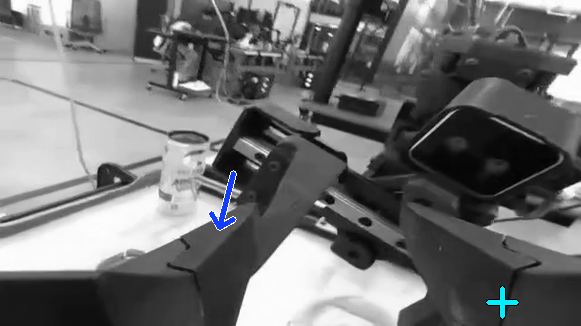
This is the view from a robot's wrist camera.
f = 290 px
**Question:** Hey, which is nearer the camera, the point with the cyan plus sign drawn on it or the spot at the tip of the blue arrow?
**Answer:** The point with the cyan plus sign drawn on it.

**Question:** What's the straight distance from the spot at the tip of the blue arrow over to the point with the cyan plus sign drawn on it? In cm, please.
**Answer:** About 6.8 cm.

